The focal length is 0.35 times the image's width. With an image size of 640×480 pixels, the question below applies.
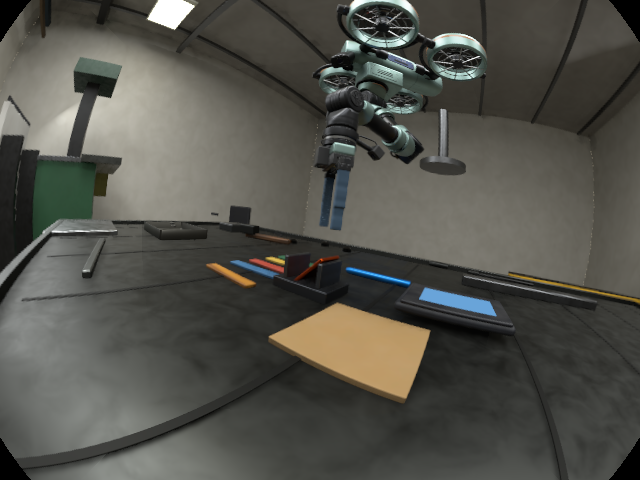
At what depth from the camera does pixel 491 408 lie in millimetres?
141

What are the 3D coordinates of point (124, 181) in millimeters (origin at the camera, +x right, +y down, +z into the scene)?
(-3587, -1073, 2968)

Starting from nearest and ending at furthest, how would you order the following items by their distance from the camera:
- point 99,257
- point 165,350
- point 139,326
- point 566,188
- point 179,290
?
point 165,350 → point 139,326 → point 179,290 → point 99,257 → point 566,188

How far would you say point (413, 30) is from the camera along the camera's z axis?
1.594 ft

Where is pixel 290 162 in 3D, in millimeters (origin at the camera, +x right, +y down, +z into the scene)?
(-913, -2399, 6698)

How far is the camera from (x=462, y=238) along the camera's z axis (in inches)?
200.97

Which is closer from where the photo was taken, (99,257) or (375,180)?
(99,257)

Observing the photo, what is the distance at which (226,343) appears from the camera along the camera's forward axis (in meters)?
0.245

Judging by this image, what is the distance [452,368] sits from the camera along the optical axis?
0.226 metres

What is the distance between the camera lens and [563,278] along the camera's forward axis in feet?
11.125

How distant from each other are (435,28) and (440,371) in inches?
180.81

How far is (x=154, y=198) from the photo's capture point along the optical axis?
357.2 cm

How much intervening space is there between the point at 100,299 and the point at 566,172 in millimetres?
7743

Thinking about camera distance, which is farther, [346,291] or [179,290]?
[346,291]

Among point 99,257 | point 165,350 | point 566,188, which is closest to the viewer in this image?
point 165,350

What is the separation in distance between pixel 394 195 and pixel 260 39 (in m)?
5.221

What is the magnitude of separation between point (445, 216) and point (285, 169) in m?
4.779

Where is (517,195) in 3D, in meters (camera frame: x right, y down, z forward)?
(5.075, -1.143, 4.184)

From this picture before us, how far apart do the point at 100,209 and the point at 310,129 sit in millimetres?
6622

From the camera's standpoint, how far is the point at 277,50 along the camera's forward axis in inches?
141.86

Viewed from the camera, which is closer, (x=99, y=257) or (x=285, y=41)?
(x=99, y=257)

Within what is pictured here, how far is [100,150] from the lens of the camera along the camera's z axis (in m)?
2.407

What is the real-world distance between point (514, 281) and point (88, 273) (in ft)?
4.720
